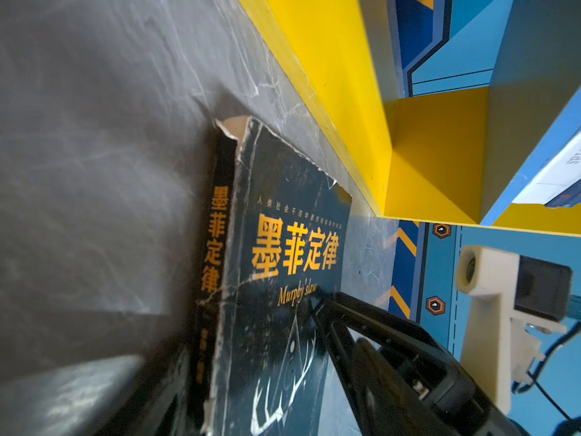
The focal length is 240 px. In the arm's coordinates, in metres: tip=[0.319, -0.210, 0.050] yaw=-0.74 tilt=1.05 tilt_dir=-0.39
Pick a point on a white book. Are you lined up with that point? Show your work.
White book: at (553, 182)
Going straight down, the gripper lands at: (242, 342)
Error right in the image ≈ 0.206 m
Error up in the image ≈ 0.056 m
Image right, in the arm's axes = (cos(yaw), sin(yaw)) = (cos(-0.74), sin(-0.74)) = (0.738, -0.674)
Image up, in the arm's axes = (-sin(yaw), cos(yaw)) = (0.674, 0.738)
Move = error right × image right + error up × image up = 0.206 × (0.738, -0.674) + 0.056 × (0.674, 0.738) = (0.190, -0.098) m
Goal = tip + move = (0.319, -0.210) + (0.190, -0.098) = (0.509, -0.308) m
Distance to move = √(0.190² + (-0.098)²) = 0.214 m
Lined up (within 0.02 m)? 0.214 ≥ 0.02, so no
